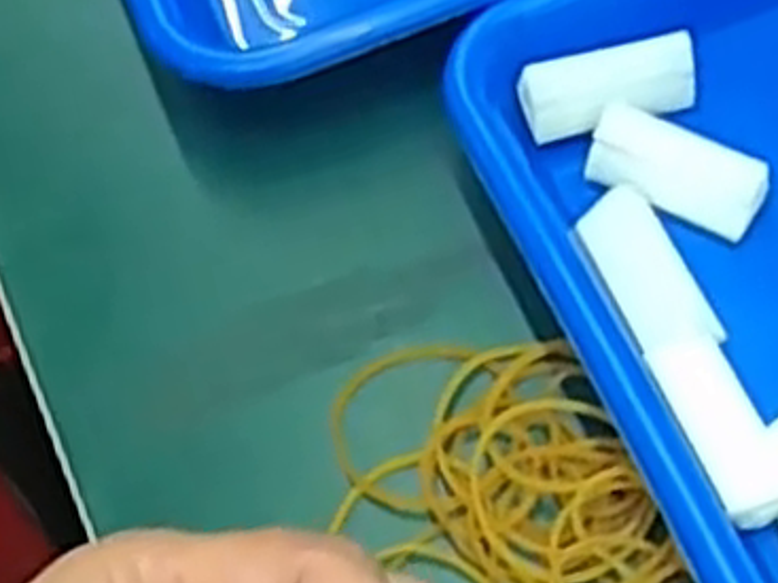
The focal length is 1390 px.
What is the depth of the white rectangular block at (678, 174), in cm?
35.8
